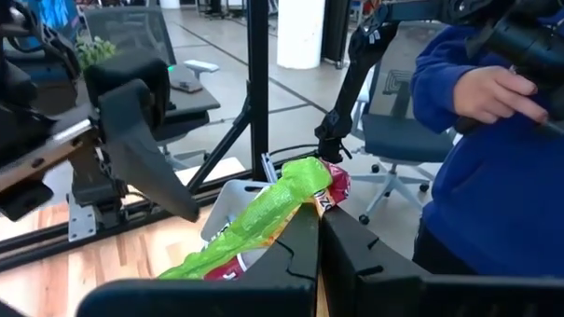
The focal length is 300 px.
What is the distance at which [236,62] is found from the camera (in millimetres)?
4720

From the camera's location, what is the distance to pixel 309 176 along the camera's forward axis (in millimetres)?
102

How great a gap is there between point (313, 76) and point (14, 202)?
15.023ft

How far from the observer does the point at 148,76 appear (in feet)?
0.581

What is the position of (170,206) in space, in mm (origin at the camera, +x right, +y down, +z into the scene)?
(-59, 25, 159)

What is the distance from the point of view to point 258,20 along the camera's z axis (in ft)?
1.969

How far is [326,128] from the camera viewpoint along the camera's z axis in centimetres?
86.3

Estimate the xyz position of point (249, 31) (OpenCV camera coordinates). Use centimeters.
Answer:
(-6.6, -25.7, 61.1)

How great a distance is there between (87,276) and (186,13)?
279.55 inches

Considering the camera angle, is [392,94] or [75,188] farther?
[392,94]

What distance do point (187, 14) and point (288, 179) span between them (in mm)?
7451

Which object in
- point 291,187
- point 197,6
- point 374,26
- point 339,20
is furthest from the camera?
point 197,6

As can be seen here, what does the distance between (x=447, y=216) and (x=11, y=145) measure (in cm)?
72.9

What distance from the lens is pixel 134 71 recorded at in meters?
0.168

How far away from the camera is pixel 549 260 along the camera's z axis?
513 millimetres

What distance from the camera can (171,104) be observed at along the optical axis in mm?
1119

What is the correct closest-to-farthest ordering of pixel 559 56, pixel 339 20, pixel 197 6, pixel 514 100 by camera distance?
pixel 559 56 < pixel 514 100 < pixel 339 20 < pixel 197 6

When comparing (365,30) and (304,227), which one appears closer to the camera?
(304,227)

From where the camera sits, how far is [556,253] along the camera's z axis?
1.647 feet

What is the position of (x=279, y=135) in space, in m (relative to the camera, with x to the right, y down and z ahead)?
(-0.026, -0.220, 2.933)

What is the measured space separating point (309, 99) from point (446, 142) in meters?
2.210

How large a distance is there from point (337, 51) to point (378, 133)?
3.444 metres

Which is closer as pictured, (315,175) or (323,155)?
(315,175)
